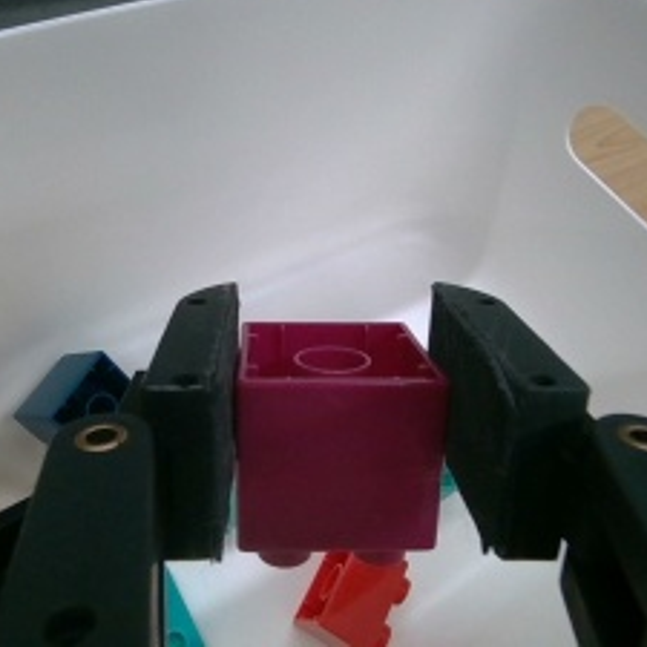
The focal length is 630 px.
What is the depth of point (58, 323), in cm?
23.7
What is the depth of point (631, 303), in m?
0.251
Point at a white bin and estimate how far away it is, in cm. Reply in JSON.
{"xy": [288, 136], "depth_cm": 23.0}
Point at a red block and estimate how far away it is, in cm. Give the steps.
Position in the image: (355, 590)
Edges: (315, 583), (387, 611)
Size in the image = sqrt((387 - 315)**2 + (611 - 583)**2) = 77 px
Real size ~ 2.7 cm
Depth = focal length * real size / size in the image = 630 * 2.7 / 77 = 22.1 cm
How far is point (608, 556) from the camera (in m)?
0.067
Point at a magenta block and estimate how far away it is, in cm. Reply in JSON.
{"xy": [343, 383], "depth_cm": 9.4}
